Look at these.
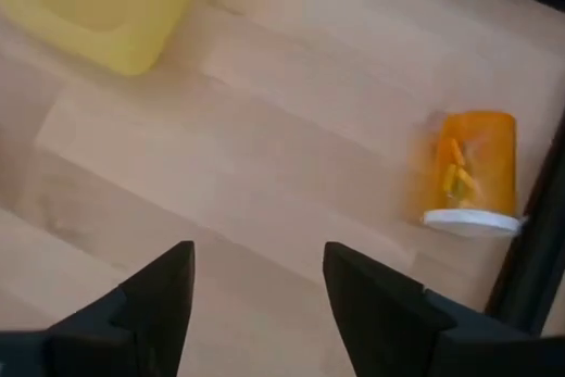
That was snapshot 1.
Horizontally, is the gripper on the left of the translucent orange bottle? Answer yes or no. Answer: yes
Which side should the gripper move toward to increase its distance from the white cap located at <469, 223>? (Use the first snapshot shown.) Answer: left
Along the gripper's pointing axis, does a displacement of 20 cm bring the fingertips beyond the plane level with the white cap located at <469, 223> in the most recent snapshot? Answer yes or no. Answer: yes
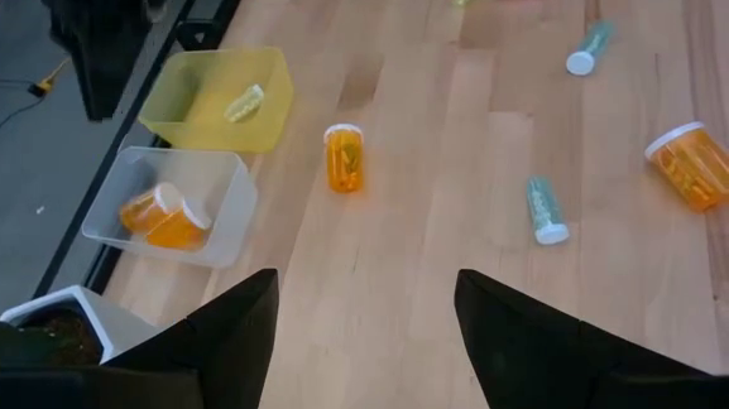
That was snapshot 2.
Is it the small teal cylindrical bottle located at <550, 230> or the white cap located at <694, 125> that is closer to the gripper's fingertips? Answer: the small teal cylindrical bottle
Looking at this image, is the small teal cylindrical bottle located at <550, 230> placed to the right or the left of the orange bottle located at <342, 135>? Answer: right
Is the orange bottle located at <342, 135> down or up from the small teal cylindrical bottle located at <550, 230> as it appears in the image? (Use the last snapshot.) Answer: up
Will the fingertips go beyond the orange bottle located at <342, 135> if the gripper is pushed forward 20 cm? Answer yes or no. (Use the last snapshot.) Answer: no
